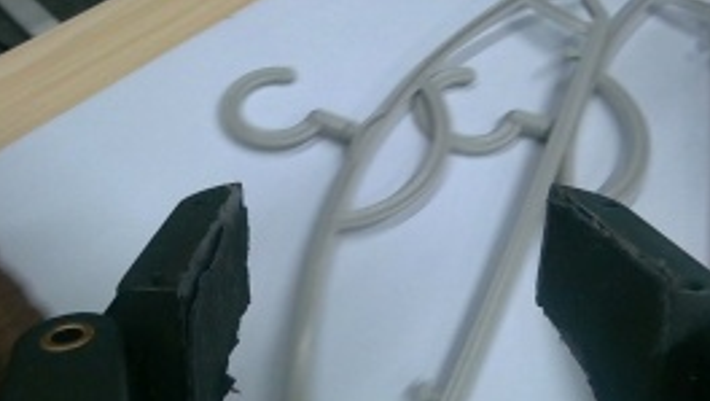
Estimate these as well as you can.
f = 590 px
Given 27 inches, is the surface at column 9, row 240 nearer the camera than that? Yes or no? Yes.
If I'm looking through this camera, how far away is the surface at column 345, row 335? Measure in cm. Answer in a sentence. The distance from the camera to the surface at column 345, row 335 is 27.5 centimetres.
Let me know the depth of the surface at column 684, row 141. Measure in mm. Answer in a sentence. In this image, the depth of the surface at column 684, row 141 is roughly 351 millimetres.
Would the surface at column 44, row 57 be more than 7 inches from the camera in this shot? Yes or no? Yes.
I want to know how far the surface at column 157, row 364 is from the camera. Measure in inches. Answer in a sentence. Looking through the camera, the surface at column 157, row 364 is about 2.8 inches away.
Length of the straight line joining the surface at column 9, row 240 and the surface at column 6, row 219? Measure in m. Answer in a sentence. The straight-line distance between the surface at column 9, row 240 and the surface at column 6, row 219 is 0.014 metres.
